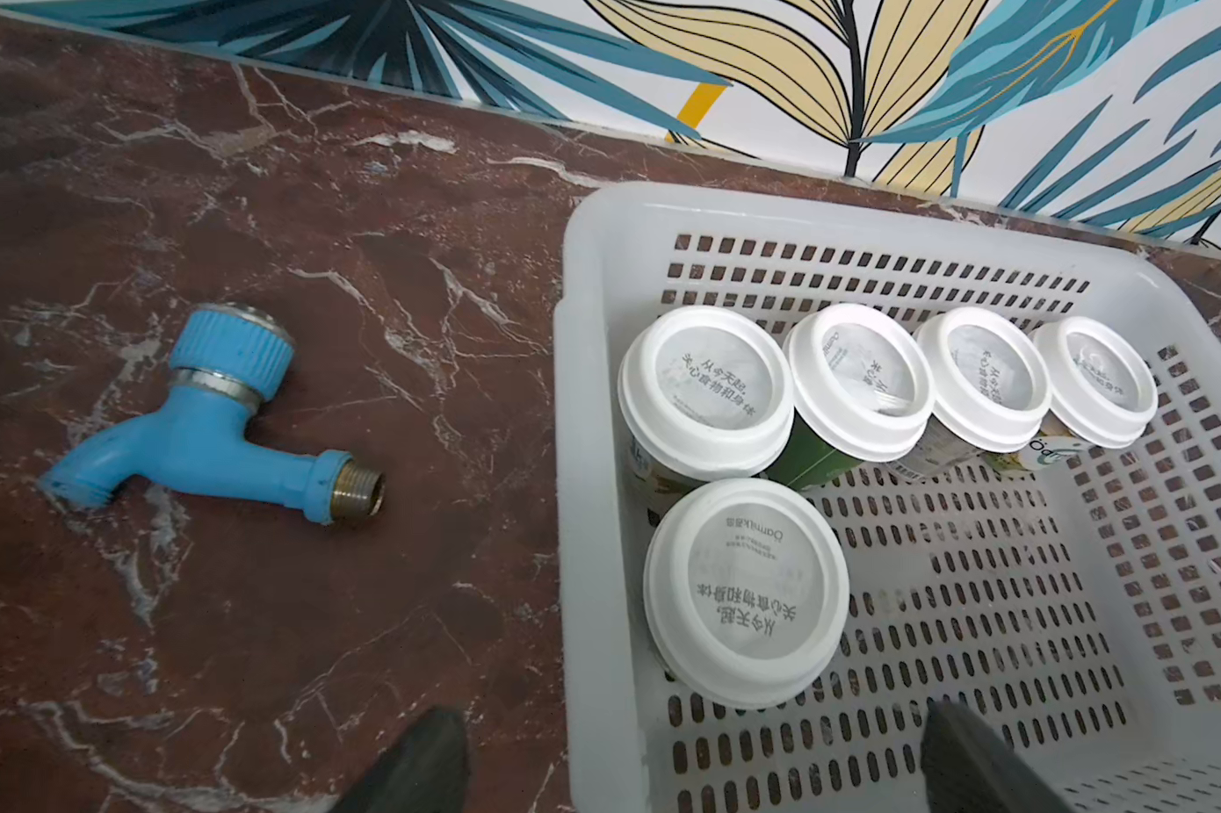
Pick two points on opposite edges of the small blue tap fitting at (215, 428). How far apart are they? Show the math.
Real size ≈ 7.1 cm
Edges: (211, 496), (224, 304)
Size in pixels = √((224 - 211)² + (496 - 304)²) = 192 px
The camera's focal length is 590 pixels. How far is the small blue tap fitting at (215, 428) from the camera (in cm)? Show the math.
Depth = focal length × real size / size in pixels = 590 × 7.1 / 192 = 21.8 cm
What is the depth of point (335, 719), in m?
0.215
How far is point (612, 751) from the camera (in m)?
0.144
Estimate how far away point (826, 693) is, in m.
0.266
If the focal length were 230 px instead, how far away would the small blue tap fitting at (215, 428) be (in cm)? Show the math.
Depth = focal length × real size / size in pixels = 230 × 7.1 / 192 = 8.5 cm
